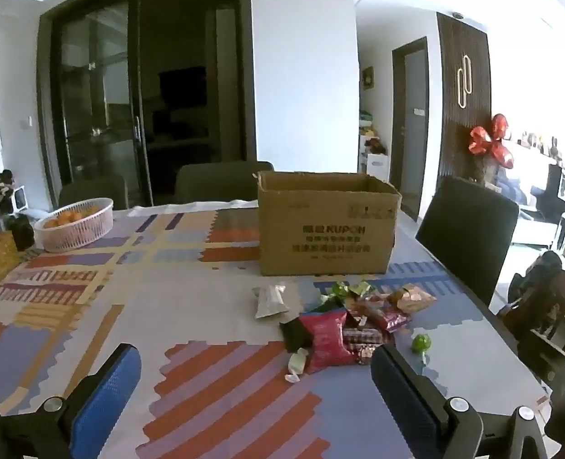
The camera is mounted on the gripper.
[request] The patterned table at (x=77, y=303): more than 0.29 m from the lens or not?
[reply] Yes.
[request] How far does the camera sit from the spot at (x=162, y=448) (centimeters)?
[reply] ~18 cm.
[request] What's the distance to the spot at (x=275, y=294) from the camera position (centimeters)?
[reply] ~38 cm.
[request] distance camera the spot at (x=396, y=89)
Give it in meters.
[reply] ~3.17 m.
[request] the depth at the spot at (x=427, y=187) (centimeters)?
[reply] ~264 cm.
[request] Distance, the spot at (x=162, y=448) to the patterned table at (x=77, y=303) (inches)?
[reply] ~13 in.
